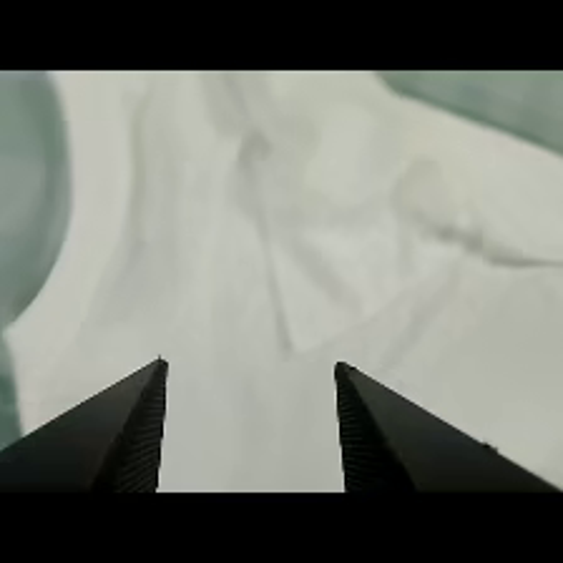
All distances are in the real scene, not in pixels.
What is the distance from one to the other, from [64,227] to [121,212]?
30 millimetres

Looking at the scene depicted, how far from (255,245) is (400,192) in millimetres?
123

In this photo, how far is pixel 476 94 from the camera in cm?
44.1

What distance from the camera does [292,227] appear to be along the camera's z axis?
1.228 feet

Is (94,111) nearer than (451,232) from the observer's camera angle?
Yes

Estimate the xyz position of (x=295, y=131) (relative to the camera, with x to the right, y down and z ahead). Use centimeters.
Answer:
(1.9, -9.5, 35.8)

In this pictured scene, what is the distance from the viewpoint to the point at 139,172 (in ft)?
1.018

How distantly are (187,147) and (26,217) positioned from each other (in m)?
0.091

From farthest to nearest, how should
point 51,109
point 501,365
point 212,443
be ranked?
point 501,365 → point 212,443 → point 51,109

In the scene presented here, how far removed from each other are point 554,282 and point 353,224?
265 mm

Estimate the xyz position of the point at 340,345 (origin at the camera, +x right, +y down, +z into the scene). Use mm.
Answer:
(55, 38, 426)

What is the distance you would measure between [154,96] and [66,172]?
0.059m

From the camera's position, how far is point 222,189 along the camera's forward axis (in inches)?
13.38

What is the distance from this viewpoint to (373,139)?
39.4 centimetres

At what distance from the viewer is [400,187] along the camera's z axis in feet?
1.372

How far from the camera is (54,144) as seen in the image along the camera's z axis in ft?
0.930

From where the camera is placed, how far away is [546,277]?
550 millimetres

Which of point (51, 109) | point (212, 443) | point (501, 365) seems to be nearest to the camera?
point (51, 109)

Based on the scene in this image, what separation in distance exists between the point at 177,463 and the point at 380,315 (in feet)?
0.585

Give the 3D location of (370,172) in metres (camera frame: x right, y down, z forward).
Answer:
(0.071, -0.079, 0.399)

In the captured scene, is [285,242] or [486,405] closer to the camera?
[285,242]

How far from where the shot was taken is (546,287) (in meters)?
0.555
